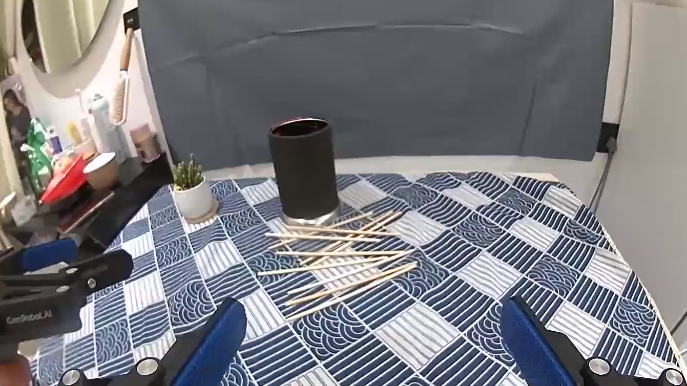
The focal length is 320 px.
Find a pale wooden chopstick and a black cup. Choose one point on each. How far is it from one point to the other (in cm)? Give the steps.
Pale wooden chopstick: at (396, 270), depth ≈ 43.1 cm
Black cup: at (299, 143), depth ≈ 45.9 cm
Difference in the image plane ≈ 23.3 cm
Depth difference = 45.9 − 43.1 = 2.8 cm
Straight-line distance = √(difference in the image plane² + depth difference²) = √(23.3² + 2.8²) = 23.5 cm
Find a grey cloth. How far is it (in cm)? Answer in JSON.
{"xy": [425, 27], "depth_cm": 56.1}
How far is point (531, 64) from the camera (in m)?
0.585
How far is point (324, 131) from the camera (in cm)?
47.1
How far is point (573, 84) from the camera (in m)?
0.599
